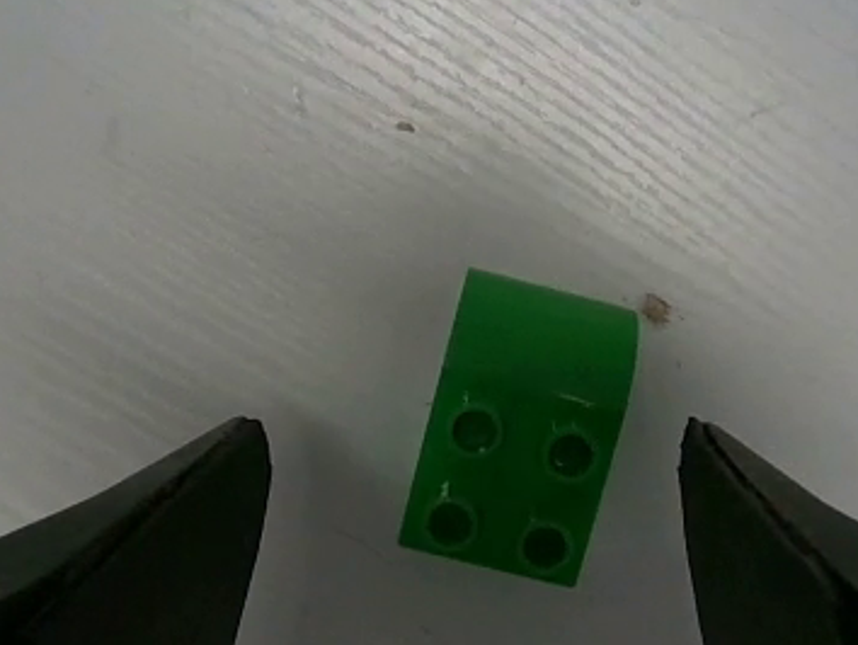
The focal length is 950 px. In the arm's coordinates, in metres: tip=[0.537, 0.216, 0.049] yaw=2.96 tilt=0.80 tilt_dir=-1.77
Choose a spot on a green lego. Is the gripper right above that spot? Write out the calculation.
Green lego: pixel (524, 423)
Going straight down, the gripper lands at: (472, 438)
Offset right in the picture ≈ 0.009 m
Offset up in the picture ≈ 0.003 m
Picture right, in the arm's axes = (cos(yaw), sin(yaw)) = (cos(2.96), sin(2.96)) = (-0.984, 0.181)
Picture up, in the arm's axes = (-sin(yaw), cos(yaw)) = (-0.181, -0.984)
Move = offset right × picture right + offset up × picture up = 0.009 × (-0.984, 0.181) + 0.003 × (-0.181, -0.984) = (-0.009, -0.001) m
Goal = tip + move = (0.537, 0.216) + (-0.009, -0.001) = (0.528, 0.215) m
Length of the move = √((-0.009)² + (-0.001)²) = 0.009 m
Lined up (within 0.02 m)? 0.009 < 0.02, so yes
